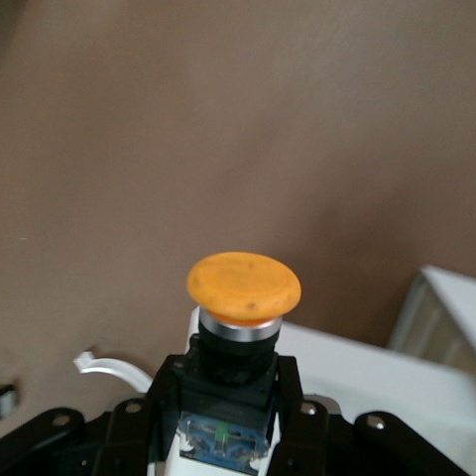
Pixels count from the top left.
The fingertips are 13 inches off the work surface.
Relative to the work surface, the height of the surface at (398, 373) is 10 inches.
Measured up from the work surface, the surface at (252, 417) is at 14 inches.
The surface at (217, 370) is 14 inches above the work surface.
